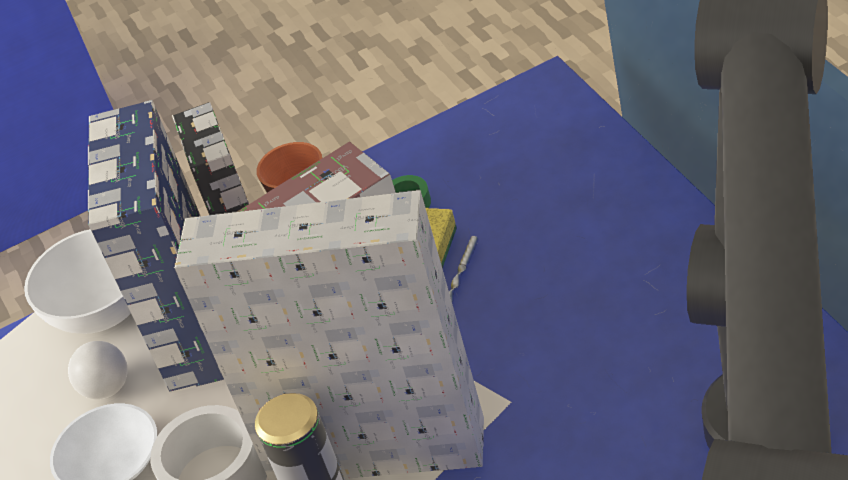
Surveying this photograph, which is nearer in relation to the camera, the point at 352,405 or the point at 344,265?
the point at 344,265

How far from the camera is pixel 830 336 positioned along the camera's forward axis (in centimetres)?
143.8

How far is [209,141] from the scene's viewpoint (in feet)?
5.061

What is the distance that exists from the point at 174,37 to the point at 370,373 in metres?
2.334

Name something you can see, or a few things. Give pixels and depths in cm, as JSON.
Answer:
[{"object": "box", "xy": [147, 236], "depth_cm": 141.3}]

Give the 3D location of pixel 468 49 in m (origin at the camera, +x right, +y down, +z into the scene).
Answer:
(0.091, -0.391, 3.294)

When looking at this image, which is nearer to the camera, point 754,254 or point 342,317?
point 754,254

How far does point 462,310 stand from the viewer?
61.12 inches

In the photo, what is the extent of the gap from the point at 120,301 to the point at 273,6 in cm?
204.7

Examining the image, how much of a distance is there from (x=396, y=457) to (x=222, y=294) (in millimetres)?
243

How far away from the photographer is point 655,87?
5.852 feet

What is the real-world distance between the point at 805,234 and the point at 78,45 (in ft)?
6.966

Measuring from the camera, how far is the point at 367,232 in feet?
4.048

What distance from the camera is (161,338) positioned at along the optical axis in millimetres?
1500

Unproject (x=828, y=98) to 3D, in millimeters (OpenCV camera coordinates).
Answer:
(360, -126, 1429)

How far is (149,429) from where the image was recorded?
1501 mm

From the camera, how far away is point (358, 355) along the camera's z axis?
51.75 inches
